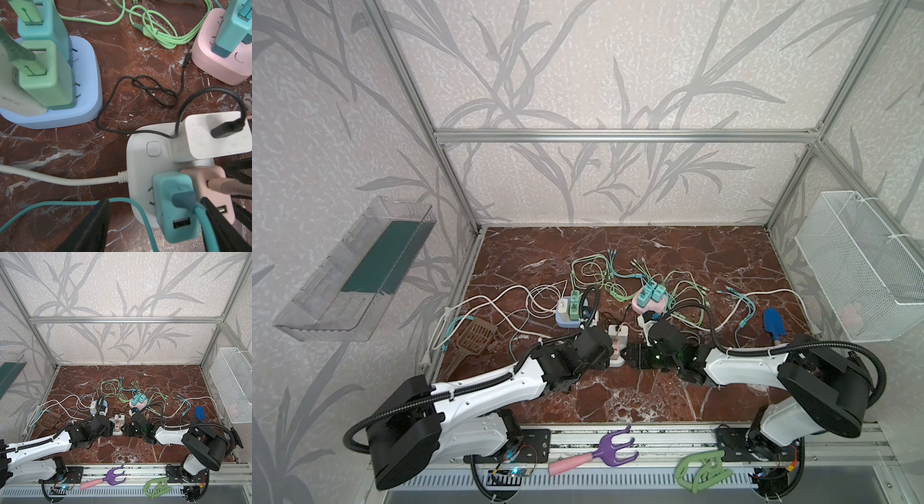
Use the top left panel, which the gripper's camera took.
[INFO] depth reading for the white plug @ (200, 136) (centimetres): 9.6
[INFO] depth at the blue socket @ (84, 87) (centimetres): 17.0
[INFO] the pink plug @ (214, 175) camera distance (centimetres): 9.8
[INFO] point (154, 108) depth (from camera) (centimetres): 19.4
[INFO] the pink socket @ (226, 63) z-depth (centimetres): 17.5
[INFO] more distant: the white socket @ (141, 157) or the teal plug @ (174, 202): white socket
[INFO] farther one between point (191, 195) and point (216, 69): point (216, 69)
